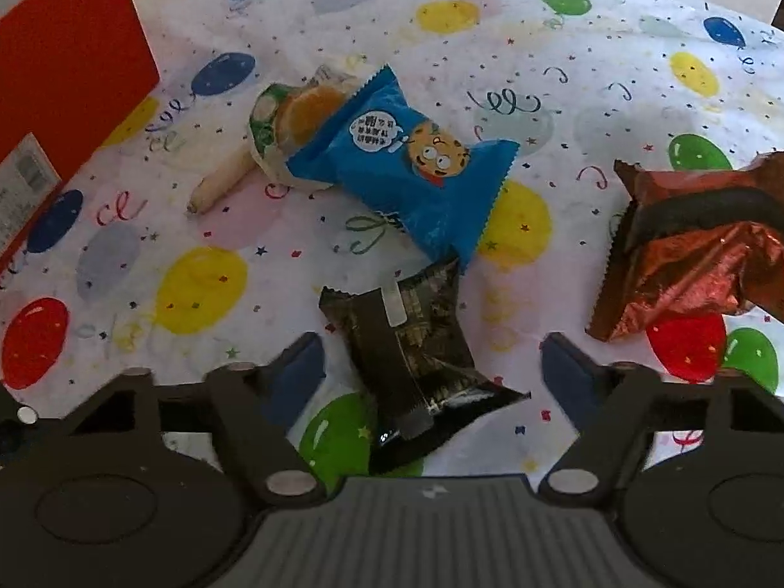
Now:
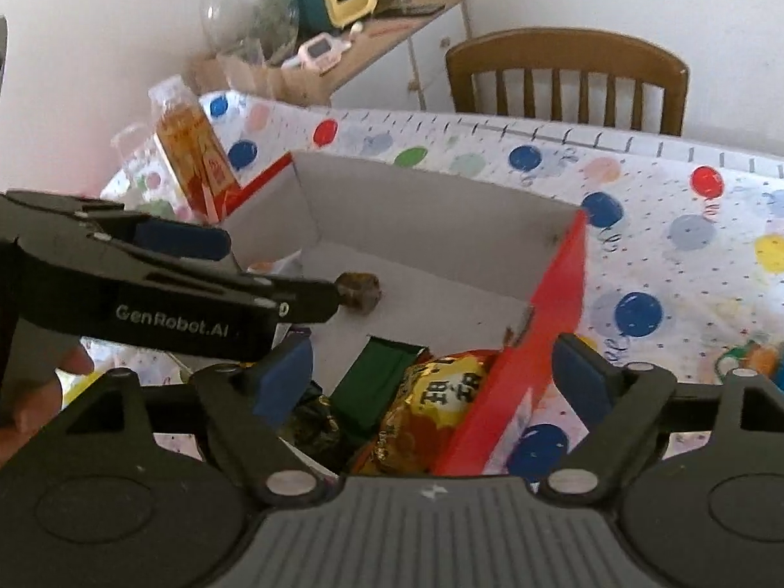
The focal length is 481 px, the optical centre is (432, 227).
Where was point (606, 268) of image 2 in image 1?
[216, 35]
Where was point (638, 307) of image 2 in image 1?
[228, 68]
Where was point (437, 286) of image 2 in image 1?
hidden
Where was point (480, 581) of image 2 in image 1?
on the gripper
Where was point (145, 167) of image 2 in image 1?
out of view
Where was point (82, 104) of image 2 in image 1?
out of view
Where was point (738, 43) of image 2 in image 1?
out of view
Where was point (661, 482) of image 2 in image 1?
on the gripper
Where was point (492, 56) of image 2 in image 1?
out of view
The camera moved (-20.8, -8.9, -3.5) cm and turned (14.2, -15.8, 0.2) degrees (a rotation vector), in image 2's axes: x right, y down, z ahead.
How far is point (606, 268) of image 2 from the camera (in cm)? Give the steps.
In image 1: (216, 35)
Lens distortion: too large to triangulate
Depth by eye ≈ 38.3 cm
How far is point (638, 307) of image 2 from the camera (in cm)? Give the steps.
In image 1: (228, 68)
Lens distortion: too large to triangulate
Depth by eye ≈ 34.6 cm
